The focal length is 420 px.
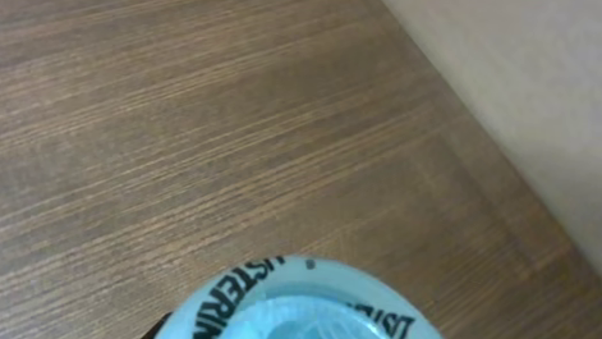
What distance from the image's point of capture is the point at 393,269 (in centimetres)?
23.1

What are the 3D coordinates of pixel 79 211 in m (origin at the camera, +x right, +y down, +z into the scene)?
(-0.113, 0.022, 0.204)

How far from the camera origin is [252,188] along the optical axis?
0.232m

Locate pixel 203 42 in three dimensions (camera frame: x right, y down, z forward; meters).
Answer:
(-0.063, -0.082, 0.266)

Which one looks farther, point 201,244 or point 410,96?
point 410,96

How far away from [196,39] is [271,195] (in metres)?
0.116

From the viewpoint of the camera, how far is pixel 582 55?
0.229 metres

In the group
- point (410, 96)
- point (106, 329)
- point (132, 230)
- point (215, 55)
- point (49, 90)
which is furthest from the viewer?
point (410, 96)

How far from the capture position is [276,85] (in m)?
0.266

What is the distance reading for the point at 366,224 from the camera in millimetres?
239

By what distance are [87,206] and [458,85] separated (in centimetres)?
25.0

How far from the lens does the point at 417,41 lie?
31.3 centimetres

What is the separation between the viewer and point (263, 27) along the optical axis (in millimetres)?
283

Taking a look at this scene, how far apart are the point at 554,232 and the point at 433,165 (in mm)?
85

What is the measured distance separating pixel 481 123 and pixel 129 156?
0.753 ft

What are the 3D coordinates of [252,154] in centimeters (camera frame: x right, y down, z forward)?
(-2.9, -0.9, 24.1)

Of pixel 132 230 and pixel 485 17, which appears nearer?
pixel 132 230

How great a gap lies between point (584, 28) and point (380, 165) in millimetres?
124

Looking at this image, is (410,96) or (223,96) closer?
(223,96)

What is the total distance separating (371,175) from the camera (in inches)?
9.98

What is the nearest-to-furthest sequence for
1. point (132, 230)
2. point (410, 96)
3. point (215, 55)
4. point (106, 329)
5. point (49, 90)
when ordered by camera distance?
point (106, 329) < point (132, 230) < point (49, 90) < point (215, 55) < point (410, 96)

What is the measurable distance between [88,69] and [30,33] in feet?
0.143

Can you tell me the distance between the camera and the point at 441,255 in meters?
0.242
